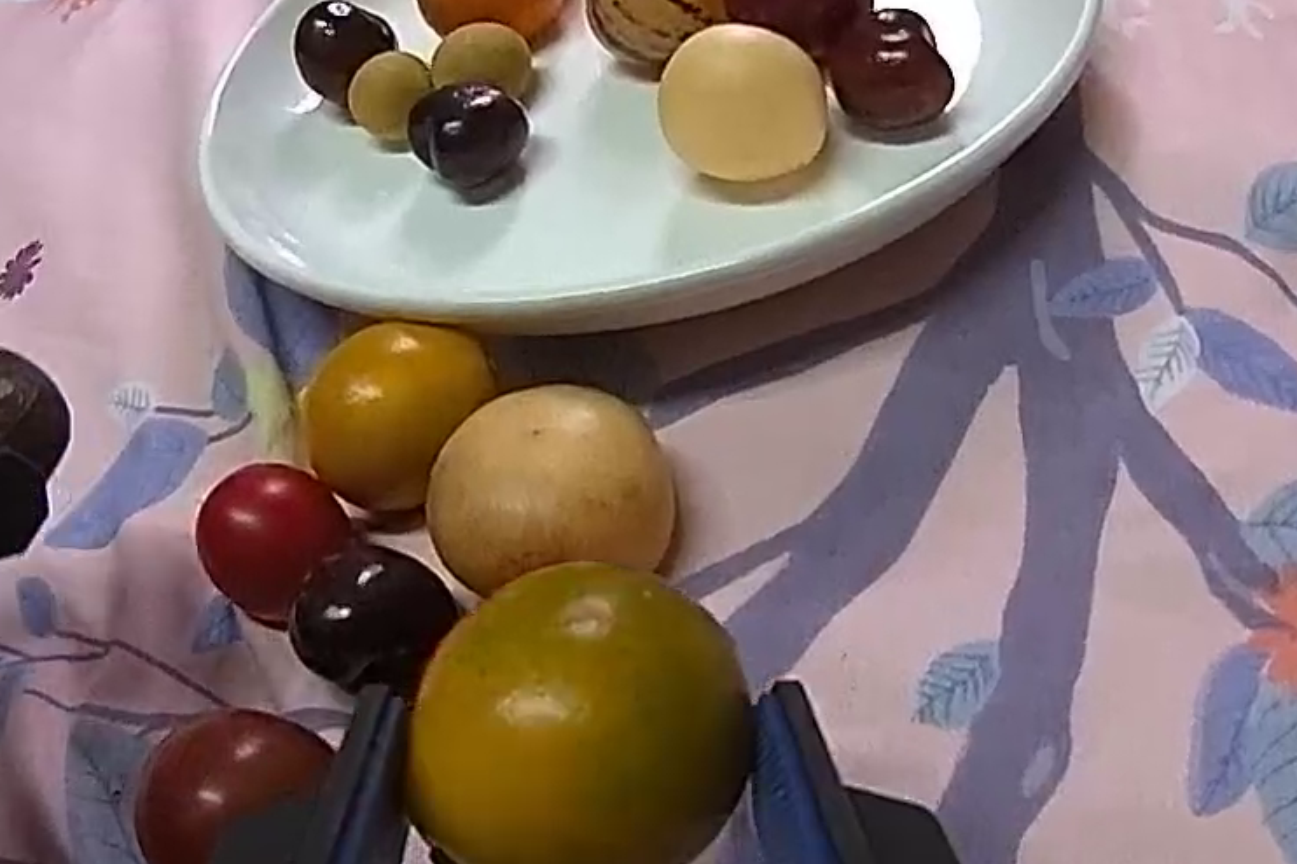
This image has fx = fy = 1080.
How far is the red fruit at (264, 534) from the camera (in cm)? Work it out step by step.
Physical size: about 3.0 cm
Endpoints: (220, 590), (312, 476)
Size in pixels = sqrt((312 - 220)^2 + (590 - 476)^2) = 146 px
Distance from the camera = focal length * physical size / size in pixels = 1080 * 3.0 / 146 = 22.2 cm
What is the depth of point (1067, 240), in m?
0.22
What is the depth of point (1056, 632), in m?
0.17
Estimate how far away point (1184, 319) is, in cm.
20.2
